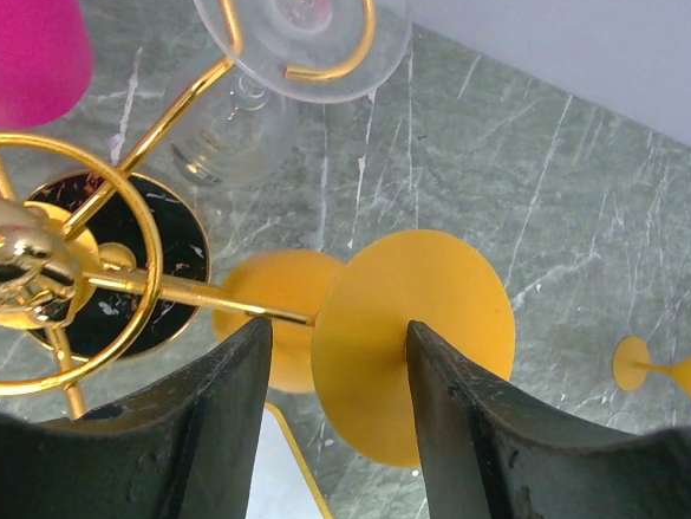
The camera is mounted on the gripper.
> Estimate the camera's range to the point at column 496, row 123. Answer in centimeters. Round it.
55
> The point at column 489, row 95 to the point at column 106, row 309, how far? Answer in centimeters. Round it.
46
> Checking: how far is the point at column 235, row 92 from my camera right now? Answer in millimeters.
207
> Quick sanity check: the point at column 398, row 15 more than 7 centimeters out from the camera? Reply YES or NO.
YES
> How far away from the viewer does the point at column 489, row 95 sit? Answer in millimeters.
542
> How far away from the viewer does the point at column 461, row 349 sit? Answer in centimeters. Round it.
15
